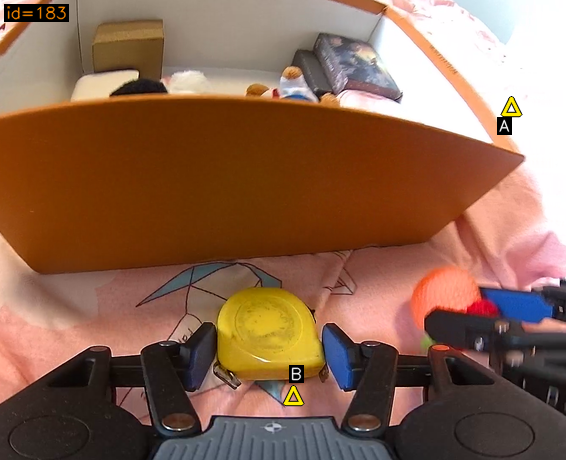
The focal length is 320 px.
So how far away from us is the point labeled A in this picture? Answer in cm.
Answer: 28 cm
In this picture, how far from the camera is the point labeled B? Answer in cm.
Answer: 15 cm
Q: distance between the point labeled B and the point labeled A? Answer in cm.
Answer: 38 cm
